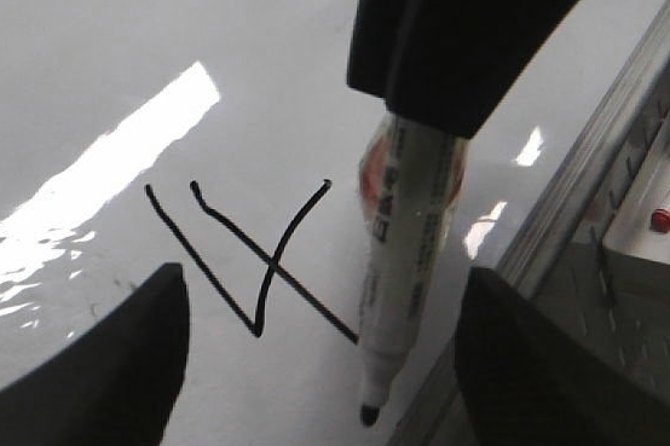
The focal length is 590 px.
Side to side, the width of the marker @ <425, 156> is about 1.5 cm.
